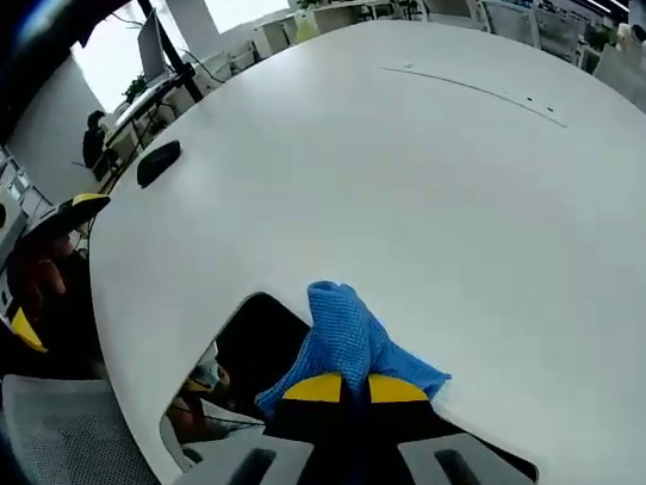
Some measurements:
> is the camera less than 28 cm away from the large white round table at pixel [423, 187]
yes
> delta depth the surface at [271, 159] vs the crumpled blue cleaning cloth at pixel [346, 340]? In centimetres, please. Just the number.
16.0
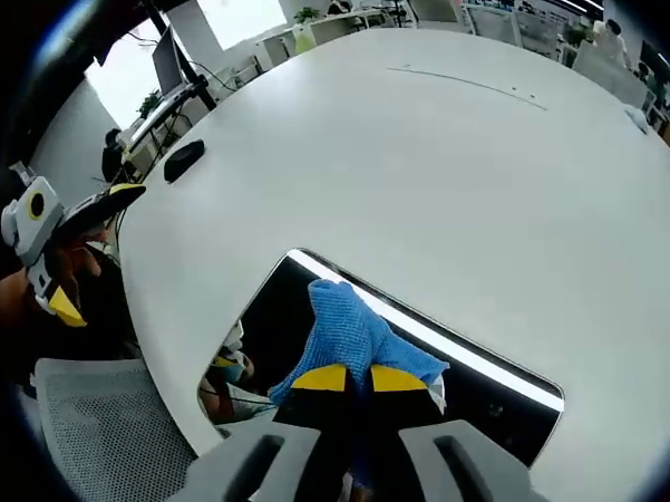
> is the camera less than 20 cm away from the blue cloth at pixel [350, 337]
yes
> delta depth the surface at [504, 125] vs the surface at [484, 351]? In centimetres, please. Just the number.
8.4
